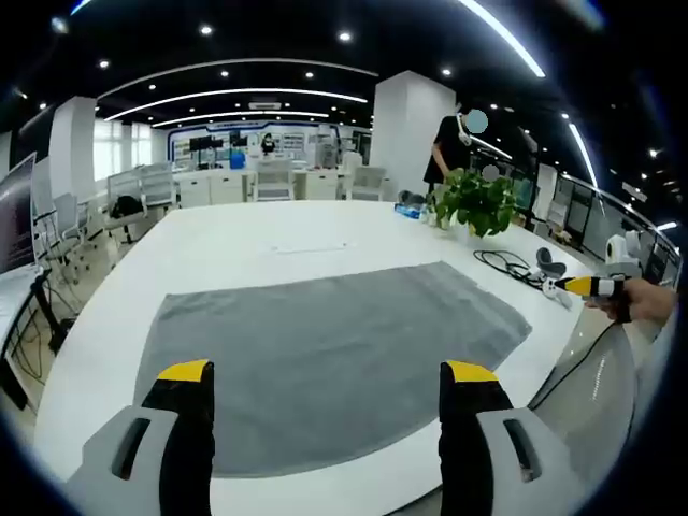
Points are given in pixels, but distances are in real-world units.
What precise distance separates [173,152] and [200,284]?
22.808ft

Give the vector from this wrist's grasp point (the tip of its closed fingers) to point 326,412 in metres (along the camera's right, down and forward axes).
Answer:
(-0.010, 0.123, 0.097)

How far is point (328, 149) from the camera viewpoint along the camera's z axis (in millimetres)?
3420

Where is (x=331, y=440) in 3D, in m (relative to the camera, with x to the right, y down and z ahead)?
(-0.006, 0.191, 0.188)

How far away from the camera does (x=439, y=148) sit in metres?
1.609

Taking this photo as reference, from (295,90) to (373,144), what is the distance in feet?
7.757

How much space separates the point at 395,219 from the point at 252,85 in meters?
5.164

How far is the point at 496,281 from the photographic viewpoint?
55.3cm

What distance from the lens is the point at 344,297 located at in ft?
1.422

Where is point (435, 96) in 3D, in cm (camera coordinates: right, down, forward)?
(163.9, -273.7, 278.3)

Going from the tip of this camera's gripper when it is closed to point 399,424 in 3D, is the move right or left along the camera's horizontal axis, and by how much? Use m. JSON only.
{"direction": "right", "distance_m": 0.075}

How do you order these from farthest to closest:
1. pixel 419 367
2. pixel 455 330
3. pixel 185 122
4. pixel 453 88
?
pixel 185 122 → pixel 453 88 → pixel 455 330 → pixel 419 367

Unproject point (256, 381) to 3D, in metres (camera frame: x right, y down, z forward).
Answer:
(-0.102, 0.152, 0.248)

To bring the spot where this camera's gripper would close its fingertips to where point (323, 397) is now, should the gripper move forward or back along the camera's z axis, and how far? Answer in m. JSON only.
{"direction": "forward", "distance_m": 0.115}

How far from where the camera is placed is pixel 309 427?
0.658 ft

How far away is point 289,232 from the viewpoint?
2.357 ft

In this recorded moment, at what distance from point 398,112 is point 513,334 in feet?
12.397

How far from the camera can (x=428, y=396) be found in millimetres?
243

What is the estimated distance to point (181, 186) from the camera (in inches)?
85.64

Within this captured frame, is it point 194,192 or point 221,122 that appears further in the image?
point 221,122

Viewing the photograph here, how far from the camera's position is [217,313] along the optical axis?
0.349 metres

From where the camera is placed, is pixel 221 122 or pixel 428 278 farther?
pixel 221 122

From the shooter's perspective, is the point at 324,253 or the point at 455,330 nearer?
the point at 455,330

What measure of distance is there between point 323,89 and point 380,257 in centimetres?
546.9

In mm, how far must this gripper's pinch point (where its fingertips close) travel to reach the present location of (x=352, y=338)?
225

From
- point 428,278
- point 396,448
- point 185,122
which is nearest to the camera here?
point 396,448

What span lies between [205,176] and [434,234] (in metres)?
2.575
